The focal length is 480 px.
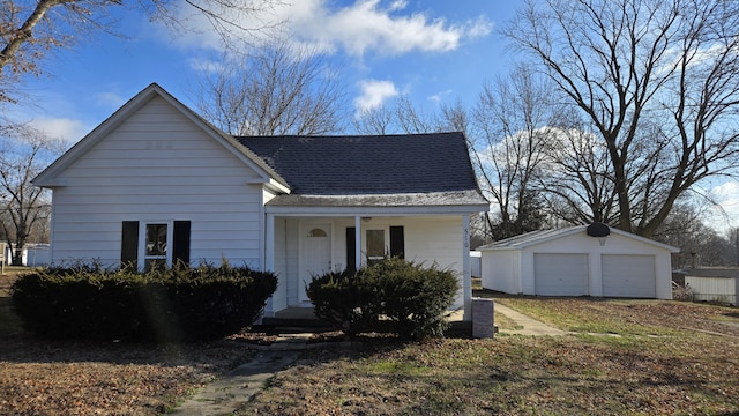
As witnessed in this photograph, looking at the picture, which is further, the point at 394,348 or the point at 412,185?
the point at 412,185

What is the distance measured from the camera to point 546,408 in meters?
5.39

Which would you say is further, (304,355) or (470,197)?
(470,197)

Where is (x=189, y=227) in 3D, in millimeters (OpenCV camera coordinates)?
(-4025, 427, 10703)

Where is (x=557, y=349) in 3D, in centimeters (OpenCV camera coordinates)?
(335, 252, 852)

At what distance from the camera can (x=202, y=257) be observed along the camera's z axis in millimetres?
10648

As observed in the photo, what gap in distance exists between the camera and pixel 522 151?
36156 mm

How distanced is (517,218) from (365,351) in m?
30.9

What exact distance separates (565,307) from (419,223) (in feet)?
23.3

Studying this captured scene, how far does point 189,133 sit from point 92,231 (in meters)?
3.09

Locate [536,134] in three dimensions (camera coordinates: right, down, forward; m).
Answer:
(12.28, -5.40, 35.16)

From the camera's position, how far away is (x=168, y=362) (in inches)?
292

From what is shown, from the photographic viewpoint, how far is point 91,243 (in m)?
10.7

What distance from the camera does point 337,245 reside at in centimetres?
1258

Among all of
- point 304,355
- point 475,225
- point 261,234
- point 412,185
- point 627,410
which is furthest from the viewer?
point 475,225

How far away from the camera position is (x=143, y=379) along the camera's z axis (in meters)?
6.35

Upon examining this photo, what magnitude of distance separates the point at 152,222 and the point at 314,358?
542 centimetres

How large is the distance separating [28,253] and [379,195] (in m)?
53.1

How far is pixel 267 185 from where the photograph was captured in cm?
1084

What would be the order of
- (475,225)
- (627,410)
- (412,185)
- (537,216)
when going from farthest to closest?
(475,225)
(537,216)
(412,185)
(627,410)

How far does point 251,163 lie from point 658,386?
27.3ft

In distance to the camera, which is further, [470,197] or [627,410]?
[470,197]

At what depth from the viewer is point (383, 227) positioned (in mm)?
12703
